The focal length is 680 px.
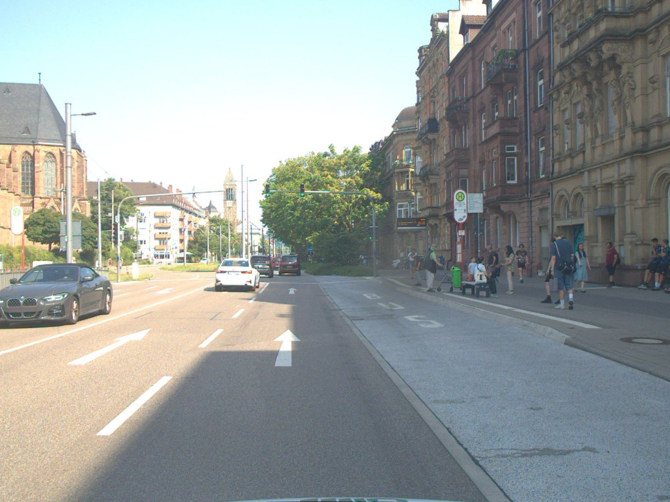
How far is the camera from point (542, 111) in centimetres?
3556

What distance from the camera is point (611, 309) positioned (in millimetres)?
16513

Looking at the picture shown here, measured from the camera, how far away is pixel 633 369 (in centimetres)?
860

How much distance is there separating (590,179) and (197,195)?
979 inches

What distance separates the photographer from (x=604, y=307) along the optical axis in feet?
56.5

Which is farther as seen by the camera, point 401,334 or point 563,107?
point 563,107

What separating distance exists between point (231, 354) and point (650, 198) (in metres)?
19.8

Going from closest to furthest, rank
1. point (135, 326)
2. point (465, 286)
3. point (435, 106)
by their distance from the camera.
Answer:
point (135, 326), point (465, 286), point (435, 106)

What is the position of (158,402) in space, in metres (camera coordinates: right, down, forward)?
(-1.85, 1.52, 7.08)

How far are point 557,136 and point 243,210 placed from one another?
123 ft

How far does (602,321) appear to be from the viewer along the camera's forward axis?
13121 millimetres

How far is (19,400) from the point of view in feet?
23.4

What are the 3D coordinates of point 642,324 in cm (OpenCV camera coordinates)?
(561, 128, 1249)

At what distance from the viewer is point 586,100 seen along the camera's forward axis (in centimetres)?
2955

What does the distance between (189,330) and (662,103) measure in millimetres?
19140

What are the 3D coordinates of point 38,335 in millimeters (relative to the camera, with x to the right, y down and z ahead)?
(-5994, 1629, 13529)

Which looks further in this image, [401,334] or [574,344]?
[401,334]

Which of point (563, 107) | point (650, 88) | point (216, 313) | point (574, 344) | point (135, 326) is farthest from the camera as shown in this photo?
point (563, 107)

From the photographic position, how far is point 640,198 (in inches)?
998

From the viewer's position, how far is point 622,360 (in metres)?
9.14

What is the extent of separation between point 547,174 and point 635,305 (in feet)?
62.5

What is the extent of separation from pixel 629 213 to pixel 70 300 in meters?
20.3

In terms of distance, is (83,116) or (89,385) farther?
(83,116)
